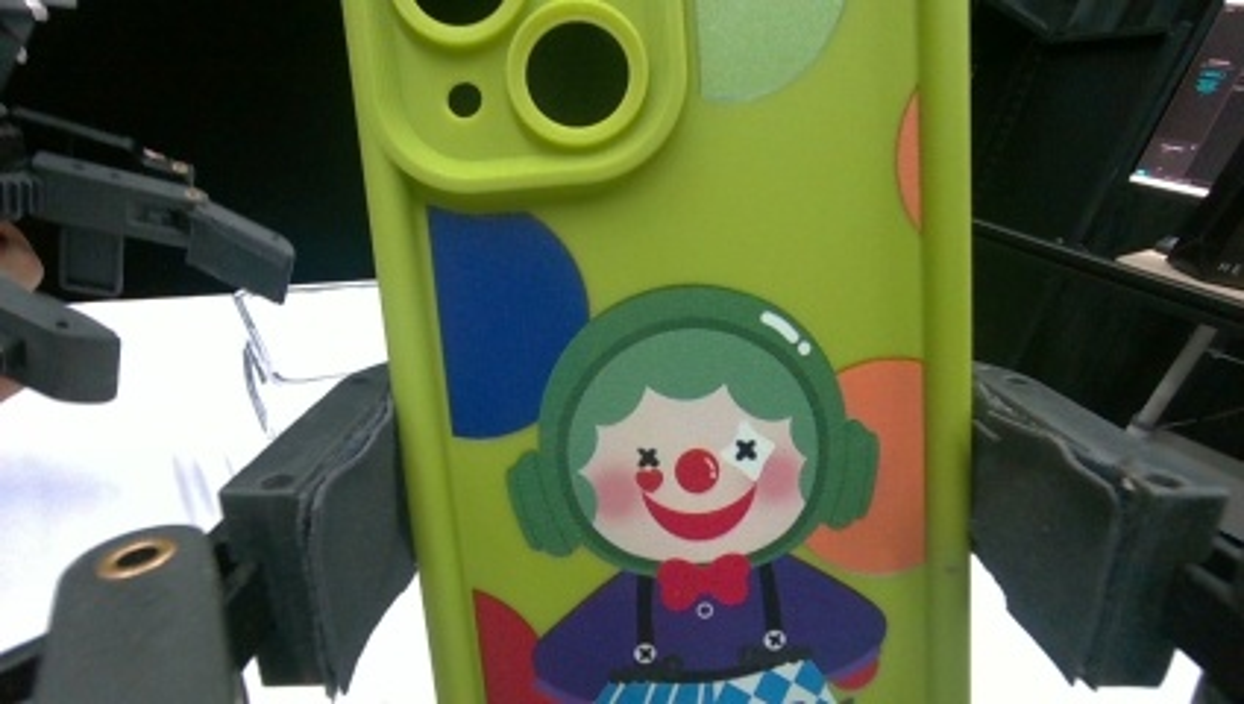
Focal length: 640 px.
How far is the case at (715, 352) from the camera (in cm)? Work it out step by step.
Physical size ≈ 6.9 cm
Edge pixels: (391, 352), (969, 352)
Size in the image = 969 - 391 = 578 px
Depth = focal length * physical size / size in the image = 640 * 6.9 / 578 = 7.6 cm
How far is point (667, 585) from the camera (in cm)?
8.3
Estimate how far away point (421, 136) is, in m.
0.075
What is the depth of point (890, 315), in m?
0.076
